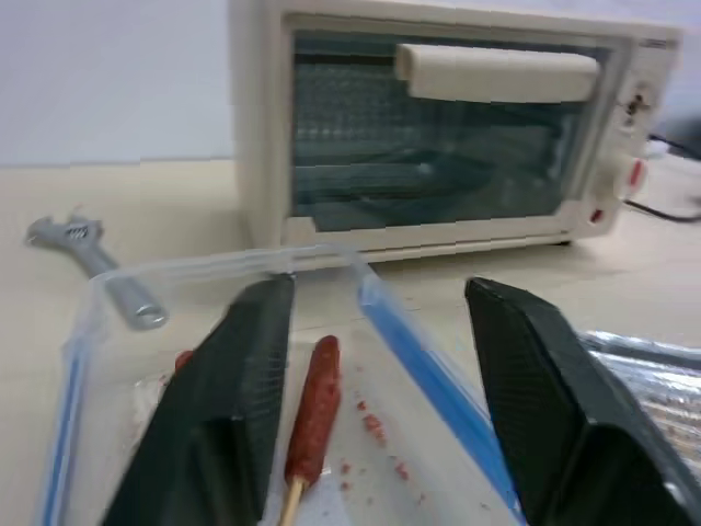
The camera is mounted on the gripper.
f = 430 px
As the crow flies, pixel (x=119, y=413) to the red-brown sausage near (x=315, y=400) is 0.09 meters.
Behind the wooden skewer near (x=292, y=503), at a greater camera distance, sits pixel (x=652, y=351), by 0.11 meters.
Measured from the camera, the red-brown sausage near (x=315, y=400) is 0.19 meters away.
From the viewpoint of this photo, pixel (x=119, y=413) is 0.19 meters away.
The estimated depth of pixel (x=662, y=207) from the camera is 0.53 meters.
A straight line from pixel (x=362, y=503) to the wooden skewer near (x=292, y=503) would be 0.03 meters long.
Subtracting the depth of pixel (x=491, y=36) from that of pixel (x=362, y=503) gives -0.09 meters.
